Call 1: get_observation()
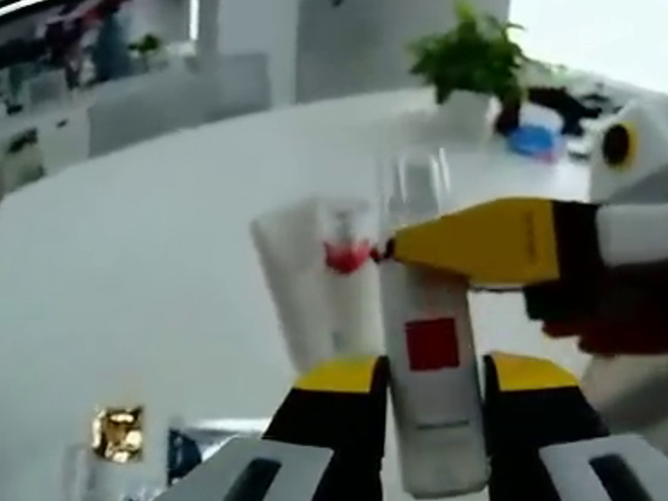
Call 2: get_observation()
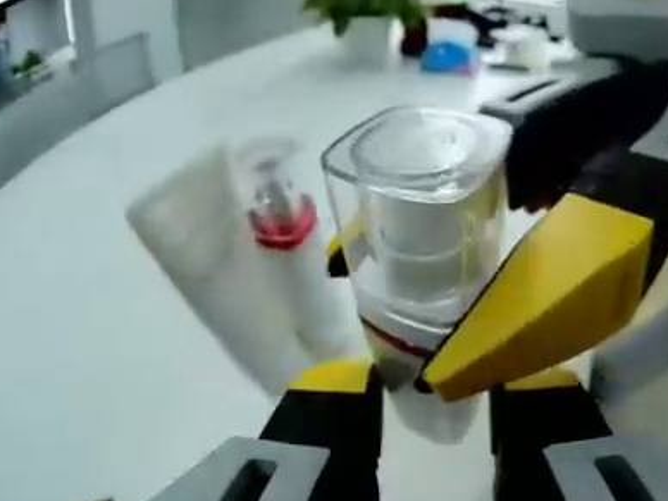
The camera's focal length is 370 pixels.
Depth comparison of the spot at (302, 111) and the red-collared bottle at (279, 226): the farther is the spot at (302, 111).
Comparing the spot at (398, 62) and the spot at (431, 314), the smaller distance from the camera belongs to the spot at (431, 314).
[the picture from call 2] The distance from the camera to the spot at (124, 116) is 0.801 m.
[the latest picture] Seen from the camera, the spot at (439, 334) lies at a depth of 0.071 m.
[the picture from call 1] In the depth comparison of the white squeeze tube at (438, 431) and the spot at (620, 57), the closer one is the white squeeze tube at (438, 431).
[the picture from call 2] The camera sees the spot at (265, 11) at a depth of 2.296 m.
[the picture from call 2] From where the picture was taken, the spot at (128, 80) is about 1.482 m away.
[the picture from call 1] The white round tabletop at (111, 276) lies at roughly 0.478 m from the camera.
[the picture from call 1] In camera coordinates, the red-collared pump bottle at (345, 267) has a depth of 0.292 m.
